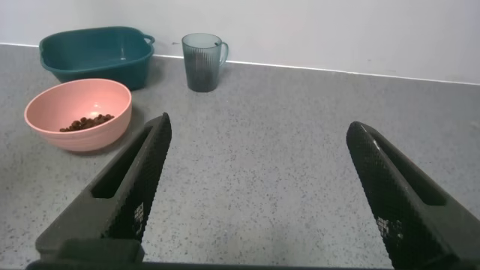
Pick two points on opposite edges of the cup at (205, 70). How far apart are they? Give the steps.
True span: about 13.1 cm
Opposite edges: (205, 34), (205, 91)
Span in pixels = 91 - 34 = 57 px
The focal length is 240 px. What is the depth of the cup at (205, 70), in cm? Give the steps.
Distance from the camera = focal length * true span / span in pixels = 240 * 13.1 / 57 = 55.2 cm
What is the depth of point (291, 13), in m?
0.607
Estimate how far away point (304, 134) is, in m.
0.477
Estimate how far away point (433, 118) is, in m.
0.562
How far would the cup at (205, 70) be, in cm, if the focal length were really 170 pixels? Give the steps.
Distance from the camera = focal length * true span / span in pixels = 170 * 13.1 / 57 = 39.1 cm
